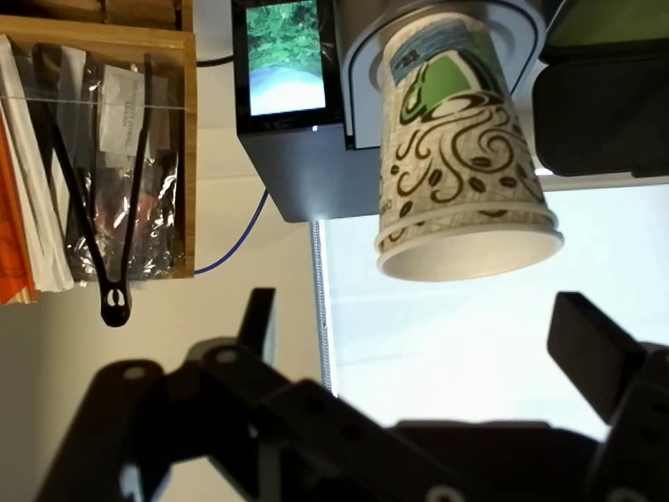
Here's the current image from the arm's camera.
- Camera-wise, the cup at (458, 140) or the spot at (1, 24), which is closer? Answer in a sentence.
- Of the cup at (458, 140) and the spot at (1, 24), nearest the camera position is the cup at (458, 140).
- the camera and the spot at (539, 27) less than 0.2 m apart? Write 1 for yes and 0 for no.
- 0
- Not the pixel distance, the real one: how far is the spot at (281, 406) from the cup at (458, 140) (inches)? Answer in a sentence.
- The actual distance between the spot at (281, 406) and the cup at (458, 140) is close to 7.0 in.
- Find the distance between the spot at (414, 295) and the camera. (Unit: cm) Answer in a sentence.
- The distance from the camera to the spot at (414, 295) is 104.7 cm.
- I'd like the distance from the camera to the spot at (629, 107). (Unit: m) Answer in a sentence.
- The spot at (629, 107) appears at a camera distance of 0.518 m.
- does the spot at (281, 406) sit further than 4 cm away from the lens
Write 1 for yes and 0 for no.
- 1
